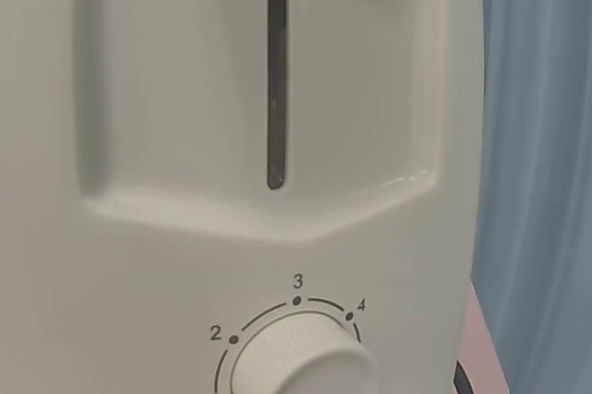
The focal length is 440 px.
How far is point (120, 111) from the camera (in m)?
0.07
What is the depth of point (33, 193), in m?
0.07
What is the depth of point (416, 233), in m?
0.10
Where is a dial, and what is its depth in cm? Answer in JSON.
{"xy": [301, 388], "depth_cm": 8.1}
